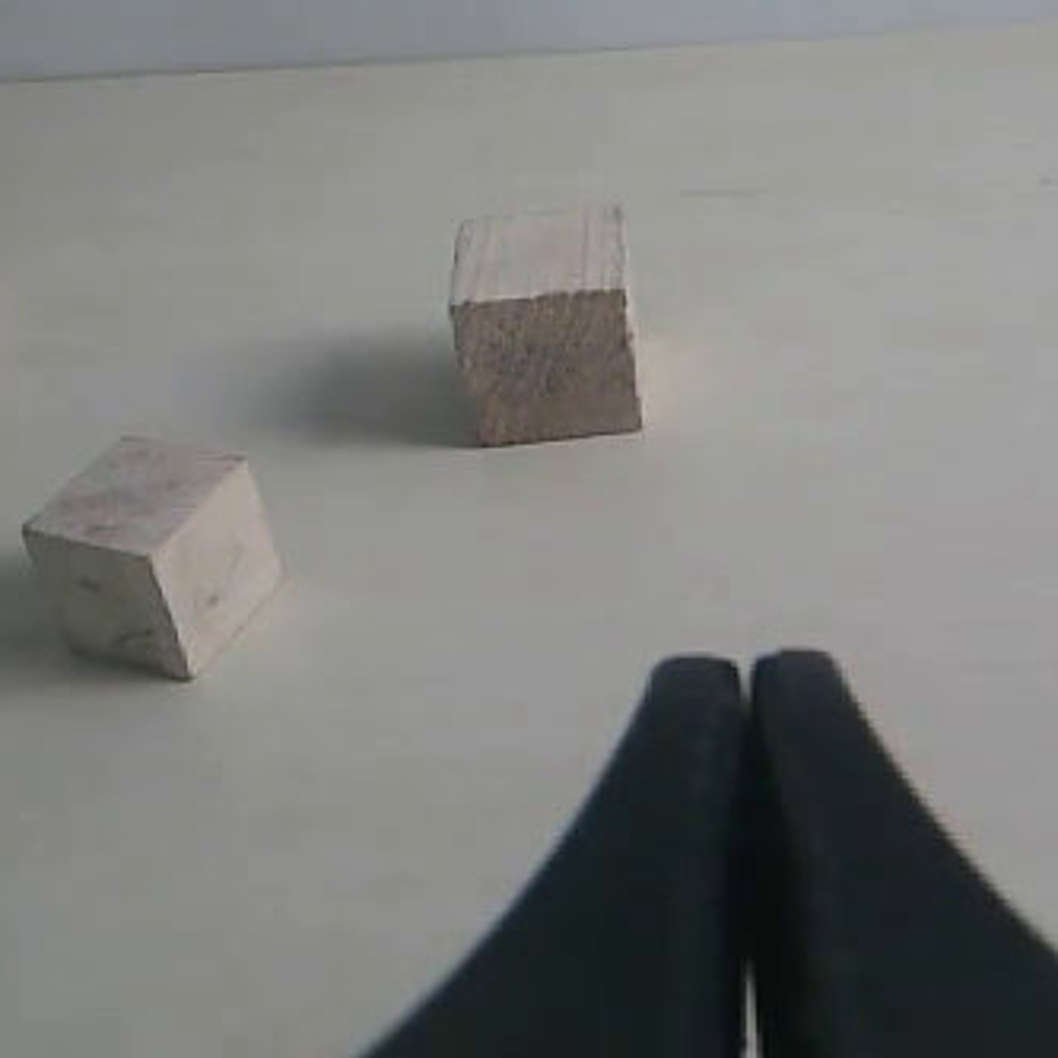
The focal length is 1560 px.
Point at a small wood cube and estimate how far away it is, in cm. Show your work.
Location: (154, 557)
Opposite edges: (70, 641), (245, 465)
Size in the image = sqrt((245 - 70)^2 + (641 - 465)^2) = 248 px
Real size ≈ 6.2 cm
Distance from the camera = focal length * real size / size in the image = 1560 * 6.2 / 248 = 39.0 cm
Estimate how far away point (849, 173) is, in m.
0.578
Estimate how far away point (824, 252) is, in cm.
53.2
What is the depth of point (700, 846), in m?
0.088
